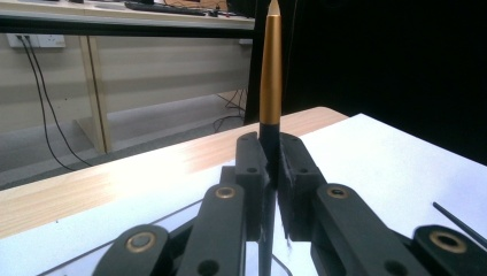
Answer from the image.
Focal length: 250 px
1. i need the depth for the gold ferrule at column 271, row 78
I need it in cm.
I'd say 9.5 centimetres.
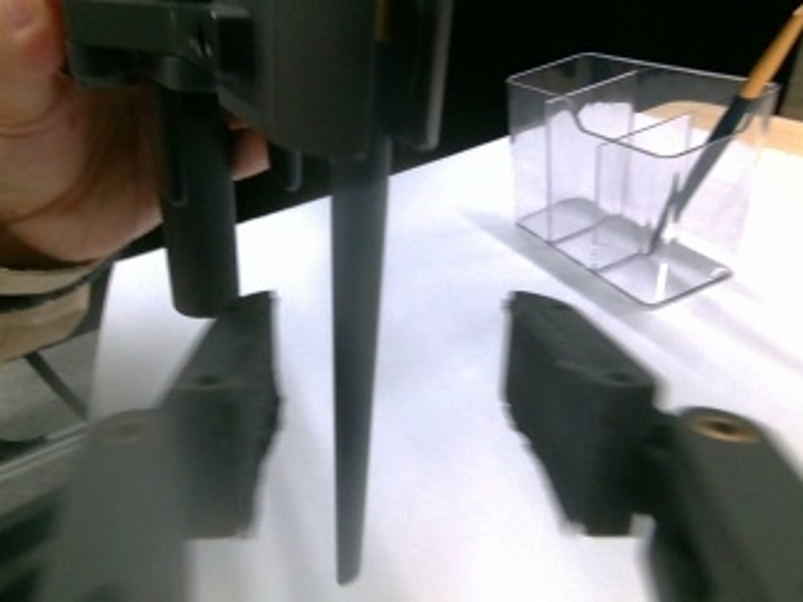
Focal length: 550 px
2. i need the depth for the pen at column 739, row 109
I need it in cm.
I'd say 23.5 centimetres.
